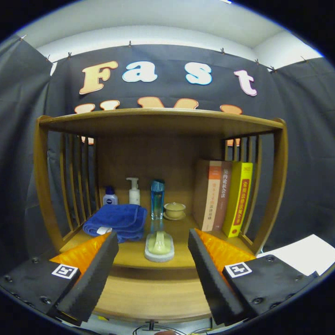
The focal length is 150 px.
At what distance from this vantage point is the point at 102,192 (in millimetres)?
680

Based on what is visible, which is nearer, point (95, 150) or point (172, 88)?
point (95, 150)

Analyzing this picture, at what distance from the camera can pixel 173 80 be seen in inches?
39.83

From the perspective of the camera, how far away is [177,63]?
1.017m

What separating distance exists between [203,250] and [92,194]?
632mm

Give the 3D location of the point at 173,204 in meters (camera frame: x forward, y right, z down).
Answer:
(0.643, 0.029, 0.185)

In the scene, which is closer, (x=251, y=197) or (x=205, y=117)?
(x=205, y=117)

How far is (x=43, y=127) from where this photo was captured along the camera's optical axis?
0.282m

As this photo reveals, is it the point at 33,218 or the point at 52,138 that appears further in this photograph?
the point at 52,138

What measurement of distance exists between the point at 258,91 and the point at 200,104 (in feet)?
2.300

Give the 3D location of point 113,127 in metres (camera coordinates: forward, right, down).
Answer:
(0.426, -0.159, -0.138)

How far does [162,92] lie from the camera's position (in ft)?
3.294

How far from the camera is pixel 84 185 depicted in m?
0.542

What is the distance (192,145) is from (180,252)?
0.510 m

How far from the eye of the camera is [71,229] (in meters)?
0.404

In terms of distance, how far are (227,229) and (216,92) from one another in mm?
1114

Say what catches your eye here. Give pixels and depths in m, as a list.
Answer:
- scrub brush [159,245]: 0.355 m
- blue towel [117,221]: 0.457 m

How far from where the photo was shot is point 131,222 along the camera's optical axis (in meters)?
0.462
